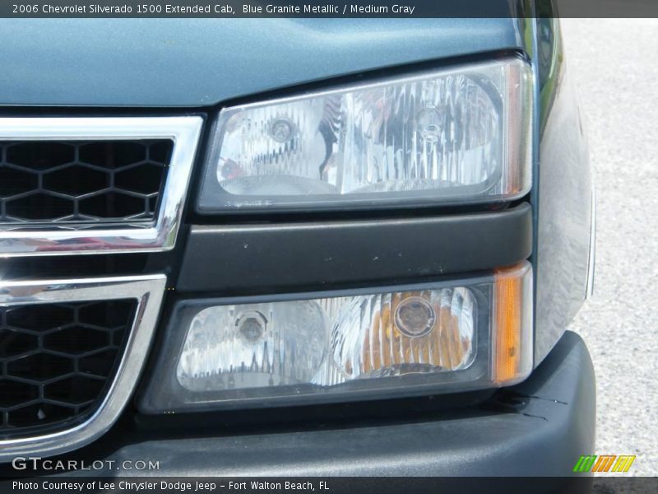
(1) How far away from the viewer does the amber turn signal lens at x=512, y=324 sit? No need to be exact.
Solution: 159 centimeters
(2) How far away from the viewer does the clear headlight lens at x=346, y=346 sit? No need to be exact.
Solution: 160 centimeters
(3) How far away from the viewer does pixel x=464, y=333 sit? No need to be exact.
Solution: 160 centimeters
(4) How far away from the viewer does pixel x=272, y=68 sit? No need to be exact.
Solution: 152 centimeters
